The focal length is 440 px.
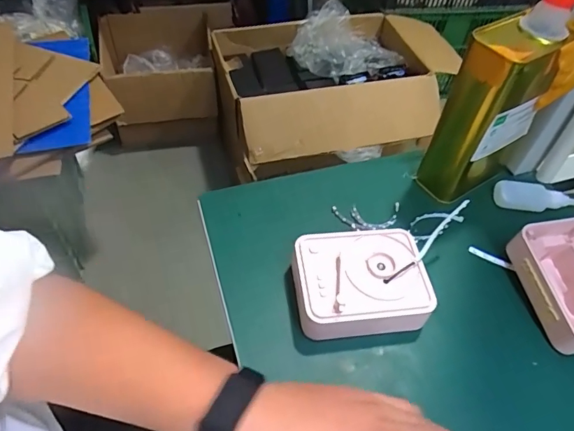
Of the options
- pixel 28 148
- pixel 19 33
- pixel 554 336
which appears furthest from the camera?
pixel 19 33

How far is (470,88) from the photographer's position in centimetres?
45.3

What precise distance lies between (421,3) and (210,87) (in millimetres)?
783

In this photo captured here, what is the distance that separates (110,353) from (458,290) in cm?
35.0

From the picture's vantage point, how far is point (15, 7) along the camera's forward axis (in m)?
1.322

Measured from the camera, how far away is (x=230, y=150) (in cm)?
157.0

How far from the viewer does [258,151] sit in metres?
1.212

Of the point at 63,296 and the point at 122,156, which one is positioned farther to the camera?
the point at 122,156

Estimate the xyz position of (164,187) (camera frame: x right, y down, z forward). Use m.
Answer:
(-0.462, -0.108, 1.667)

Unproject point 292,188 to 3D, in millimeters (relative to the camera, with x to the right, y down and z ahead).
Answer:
(7, -33, 538)

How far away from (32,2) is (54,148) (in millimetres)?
693

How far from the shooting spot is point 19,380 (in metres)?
0.345

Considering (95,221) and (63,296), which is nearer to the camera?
(63,296)

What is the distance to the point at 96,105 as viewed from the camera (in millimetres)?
1006

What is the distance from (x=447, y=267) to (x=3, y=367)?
422mm

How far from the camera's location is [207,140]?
160.8cm

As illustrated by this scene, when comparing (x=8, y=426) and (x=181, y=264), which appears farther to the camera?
(x=181, y=264)

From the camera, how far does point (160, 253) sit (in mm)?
1803

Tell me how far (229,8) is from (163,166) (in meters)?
0.620

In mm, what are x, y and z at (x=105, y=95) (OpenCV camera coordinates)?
(-421, -279, 1019)

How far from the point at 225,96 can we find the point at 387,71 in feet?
1.742

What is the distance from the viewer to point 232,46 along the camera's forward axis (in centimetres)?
143.7

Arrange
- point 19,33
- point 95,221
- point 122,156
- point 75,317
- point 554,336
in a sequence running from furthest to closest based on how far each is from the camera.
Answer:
point 95,221 → point 122,156 → point 19,33 → point 554,336 → point 75,317
